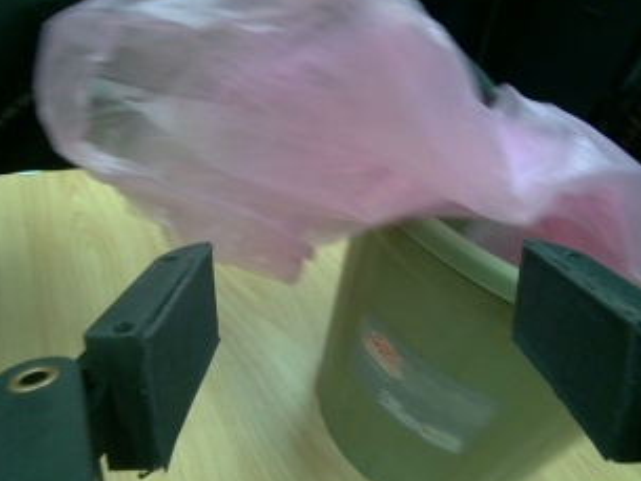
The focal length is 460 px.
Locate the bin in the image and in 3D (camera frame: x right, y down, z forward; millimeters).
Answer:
(410, 387), at (46, 74, 231)

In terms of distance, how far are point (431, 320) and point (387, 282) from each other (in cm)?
2.8

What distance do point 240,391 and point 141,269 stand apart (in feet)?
0.477

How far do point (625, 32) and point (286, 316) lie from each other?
154.4 cm

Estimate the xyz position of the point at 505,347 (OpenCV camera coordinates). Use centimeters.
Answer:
(7.7, 4.5, 18.9)

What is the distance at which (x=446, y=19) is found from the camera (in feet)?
4.871

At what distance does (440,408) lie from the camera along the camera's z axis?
0.742 feet

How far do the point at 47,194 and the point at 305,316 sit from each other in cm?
28.1

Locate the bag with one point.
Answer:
(305, 122)

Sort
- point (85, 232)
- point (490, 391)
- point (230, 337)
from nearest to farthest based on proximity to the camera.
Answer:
1. point (490, 391)
2. point (230, 337)
3. point (85, 232)

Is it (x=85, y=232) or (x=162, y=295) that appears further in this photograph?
(x=85, y=232)

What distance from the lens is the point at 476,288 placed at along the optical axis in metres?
0.183

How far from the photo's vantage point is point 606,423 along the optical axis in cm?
7.1

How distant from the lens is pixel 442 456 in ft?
0.804

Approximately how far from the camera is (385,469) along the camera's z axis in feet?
0.904

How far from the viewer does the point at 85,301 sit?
35.5 cm

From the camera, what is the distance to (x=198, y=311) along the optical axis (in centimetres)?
8.8

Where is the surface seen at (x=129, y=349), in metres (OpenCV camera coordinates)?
(-0.027, 0.015, 0.064)

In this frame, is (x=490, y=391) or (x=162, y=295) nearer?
(x=162, y=295)
